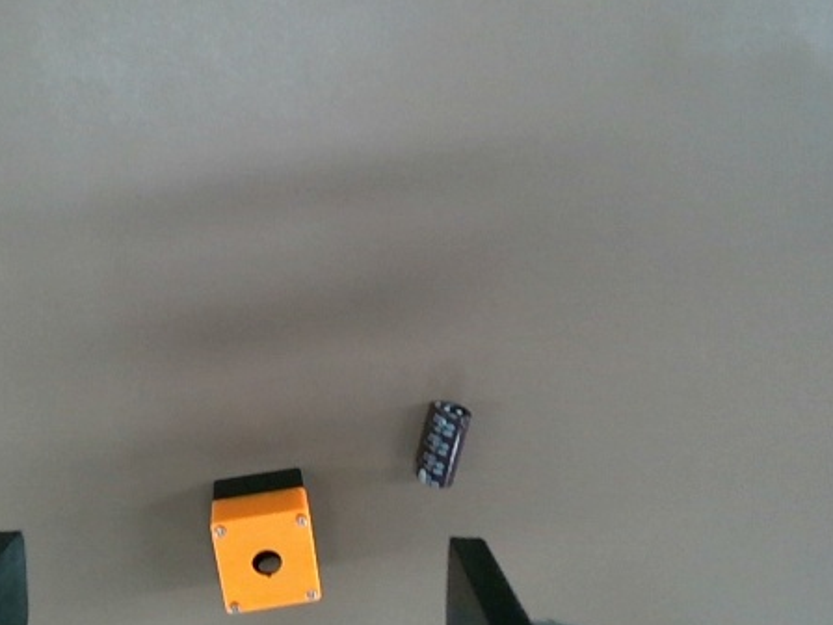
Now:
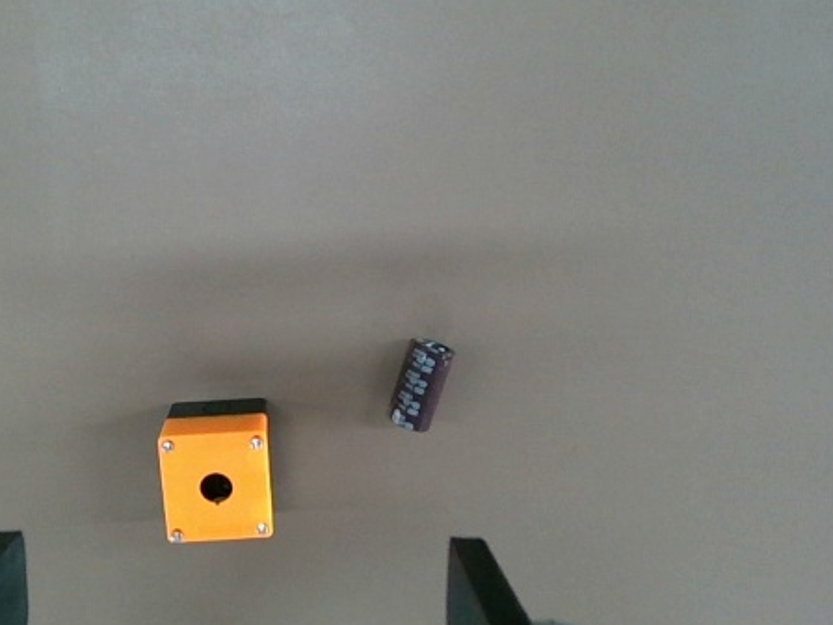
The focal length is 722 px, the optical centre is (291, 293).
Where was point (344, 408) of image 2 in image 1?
[374, 469]
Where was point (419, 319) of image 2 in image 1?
[435, 383]
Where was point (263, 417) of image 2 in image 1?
[302, 492]
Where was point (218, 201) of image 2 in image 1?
[243, 298]
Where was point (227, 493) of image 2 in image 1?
[277, 566]
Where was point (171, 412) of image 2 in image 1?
[216, 490]
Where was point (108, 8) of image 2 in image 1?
[126, 131]
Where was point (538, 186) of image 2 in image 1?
[537, 257]
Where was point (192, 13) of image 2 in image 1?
[206, 130]
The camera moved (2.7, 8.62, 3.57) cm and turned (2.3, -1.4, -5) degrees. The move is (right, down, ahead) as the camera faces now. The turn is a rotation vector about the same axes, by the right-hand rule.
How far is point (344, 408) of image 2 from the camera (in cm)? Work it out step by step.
Match in image 1: (374, 469)
Lens distortion: small
Corrected for the turn = (374, 469) rotated by (-2.3, 1.4, 5) degrees = (376, 508)
Shift in y = 508 - 408 = 100 px
Pixels from centre = 508 - 293 = 215 px
Depth = (focal length · move down - pixels from centre · move ahead) / shift = (722 · 8.62 - 215 · 3.57) / 100 = (6223.64 - 767.55) / 100 = 5456.09 / 100 = 54.6 cm
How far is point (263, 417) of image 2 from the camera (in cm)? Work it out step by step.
Match in image 1: (302, 492)
Lens distortion: small
Corrected for the turn = (302, 492) rotated by (-2.3, 1.4, 5) degrees = (301, 525)
Shift in y = 525 - 417 = 108 px
Pixels from centre = 525 - 293 = 232 px
Depth = (focal length · move down - pixels from centre · move ahead) / shift = (722 · 8.62 - 232 · 3.57) / 108 = (6223.64 - 828.24) / 108 = 5395.4 / 108 = 50.0 cm
